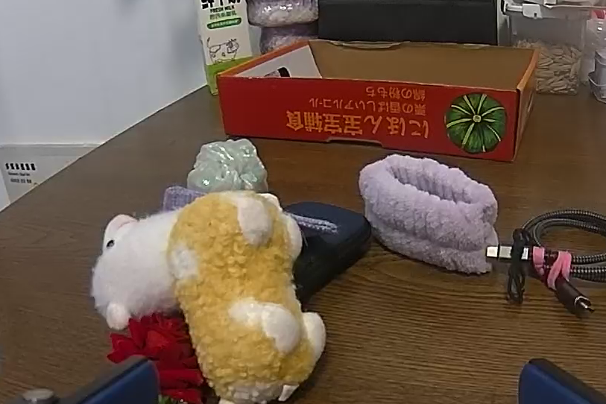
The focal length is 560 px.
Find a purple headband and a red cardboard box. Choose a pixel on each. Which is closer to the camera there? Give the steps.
Purple headband: at (427, 210), depth: about 32.8 cm
Red cardboard box: at (452, 99), depth: about 49.2 cm
Depths: 32.8 < 49.2
Closer to the camera: purple headband
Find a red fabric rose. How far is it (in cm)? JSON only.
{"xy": [158, 338], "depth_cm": 25.6}
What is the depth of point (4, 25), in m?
1.066
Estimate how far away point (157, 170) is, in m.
0.546
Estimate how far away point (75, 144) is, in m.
1.159
